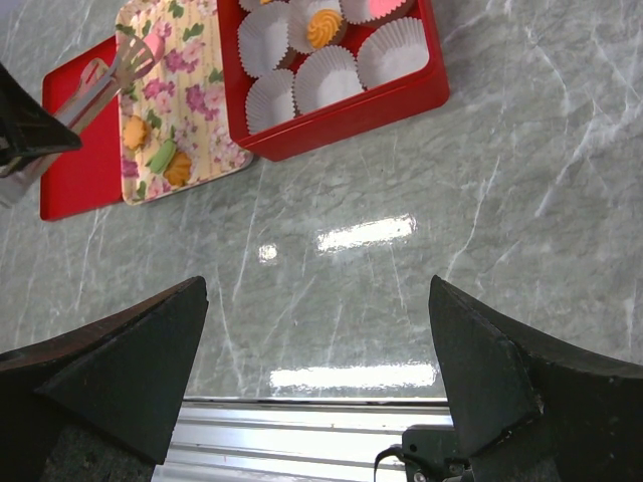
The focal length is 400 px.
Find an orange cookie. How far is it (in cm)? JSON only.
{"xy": [135, 133], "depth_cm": 51.4}
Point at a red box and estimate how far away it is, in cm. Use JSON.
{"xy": [418, 92], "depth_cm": 32.3}
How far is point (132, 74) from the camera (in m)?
0.46
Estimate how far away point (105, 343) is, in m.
0.09
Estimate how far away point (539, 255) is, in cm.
30.6
